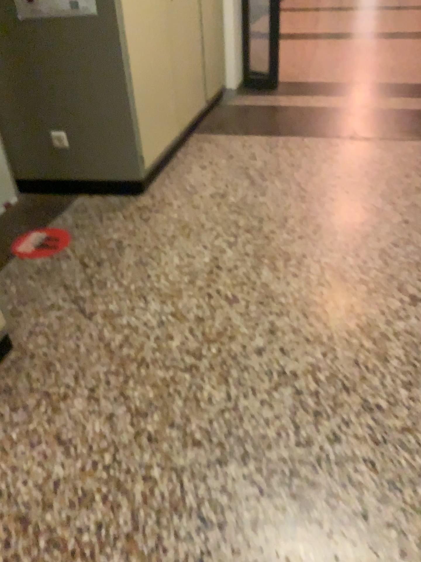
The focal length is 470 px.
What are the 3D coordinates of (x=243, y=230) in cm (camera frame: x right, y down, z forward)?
(18, -23, 248)

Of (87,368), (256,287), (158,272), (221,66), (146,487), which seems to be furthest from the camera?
(221,66)

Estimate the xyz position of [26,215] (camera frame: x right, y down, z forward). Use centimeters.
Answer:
(-108, -35, 278)

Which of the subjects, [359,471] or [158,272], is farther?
[158,272]

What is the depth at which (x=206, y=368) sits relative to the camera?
170 cm

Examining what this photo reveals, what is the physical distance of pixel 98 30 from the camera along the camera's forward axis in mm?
2355

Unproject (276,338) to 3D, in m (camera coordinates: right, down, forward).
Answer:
(0.26, 0.24, 1.81)

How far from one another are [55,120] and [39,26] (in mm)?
474

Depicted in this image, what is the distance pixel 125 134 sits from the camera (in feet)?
8.67

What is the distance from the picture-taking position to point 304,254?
7.43 feet

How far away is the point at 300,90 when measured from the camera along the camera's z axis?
4.52 m

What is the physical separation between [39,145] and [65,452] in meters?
1.93

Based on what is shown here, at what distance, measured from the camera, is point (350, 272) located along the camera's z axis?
83.8 inches

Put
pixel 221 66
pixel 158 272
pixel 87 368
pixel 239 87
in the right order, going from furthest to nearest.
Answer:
pixel 239 87 > pixel 221 66 > pixel 158 272 > pixel 87 368

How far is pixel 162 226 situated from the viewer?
8.43 feet

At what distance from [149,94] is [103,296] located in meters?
1.31

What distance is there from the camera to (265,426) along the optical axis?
1493 mm

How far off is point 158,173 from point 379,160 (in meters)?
1.47

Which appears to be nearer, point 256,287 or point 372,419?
point 372,419

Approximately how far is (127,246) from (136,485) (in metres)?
1.32

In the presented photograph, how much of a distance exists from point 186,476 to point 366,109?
3.53m

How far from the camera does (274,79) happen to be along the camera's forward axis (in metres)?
4.66

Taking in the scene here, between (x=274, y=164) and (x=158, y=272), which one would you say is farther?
(x=274, y=164)
